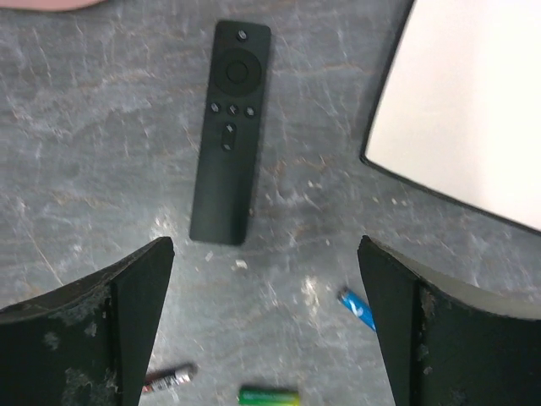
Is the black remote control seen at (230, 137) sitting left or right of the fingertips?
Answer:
Left
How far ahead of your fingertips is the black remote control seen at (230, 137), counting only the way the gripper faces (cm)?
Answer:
Roughly 9.3 cm
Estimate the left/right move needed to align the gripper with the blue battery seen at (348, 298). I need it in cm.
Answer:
5.7 cm to the right
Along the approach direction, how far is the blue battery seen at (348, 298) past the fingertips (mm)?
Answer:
Roughly 13 mm
